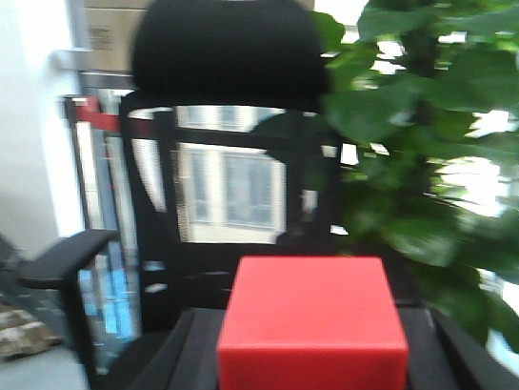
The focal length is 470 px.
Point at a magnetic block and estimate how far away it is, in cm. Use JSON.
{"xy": [313, 358], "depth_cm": 7.8}
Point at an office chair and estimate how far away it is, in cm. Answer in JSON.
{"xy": [229, 57], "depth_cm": 91.8}
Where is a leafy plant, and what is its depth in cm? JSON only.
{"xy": [448, 143], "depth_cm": 91.4}
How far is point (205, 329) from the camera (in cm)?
9.6
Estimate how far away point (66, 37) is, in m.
1.912
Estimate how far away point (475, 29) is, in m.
0.905
